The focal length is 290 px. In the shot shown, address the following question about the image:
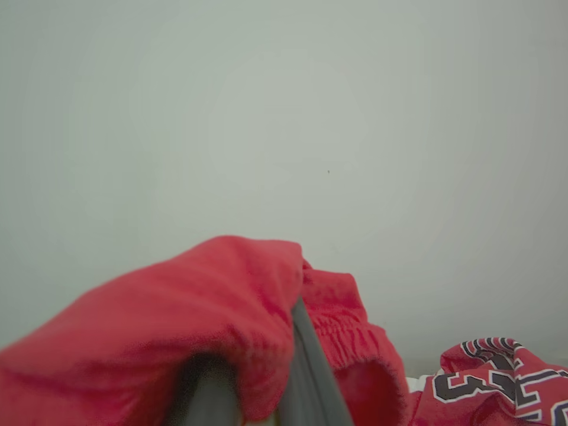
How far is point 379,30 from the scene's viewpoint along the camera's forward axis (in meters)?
0.549

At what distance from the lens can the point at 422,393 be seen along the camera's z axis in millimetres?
297

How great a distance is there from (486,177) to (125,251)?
789 mm

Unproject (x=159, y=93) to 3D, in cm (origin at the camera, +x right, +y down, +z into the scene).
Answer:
(-25.2, -24.0, 57.6)

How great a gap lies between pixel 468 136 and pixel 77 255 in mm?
888

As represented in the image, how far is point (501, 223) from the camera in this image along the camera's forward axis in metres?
0.609

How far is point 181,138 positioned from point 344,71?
1.122 ft

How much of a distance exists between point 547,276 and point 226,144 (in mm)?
744

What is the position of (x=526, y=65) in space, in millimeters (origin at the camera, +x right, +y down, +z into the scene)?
(441, -269, 551)

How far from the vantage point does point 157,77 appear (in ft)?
1.870

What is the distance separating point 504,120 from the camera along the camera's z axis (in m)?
0.571

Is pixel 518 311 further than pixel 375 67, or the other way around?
pixel 518 311

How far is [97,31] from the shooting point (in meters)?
0.554

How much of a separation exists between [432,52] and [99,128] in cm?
66.9

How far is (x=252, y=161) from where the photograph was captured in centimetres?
59.8

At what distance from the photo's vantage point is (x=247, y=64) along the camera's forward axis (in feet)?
1.850

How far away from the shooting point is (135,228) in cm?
62.9

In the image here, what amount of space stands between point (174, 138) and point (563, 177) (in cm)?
78.5

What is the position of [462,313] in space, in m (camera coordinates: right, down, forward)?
(0.404, 0.228, 0.654)
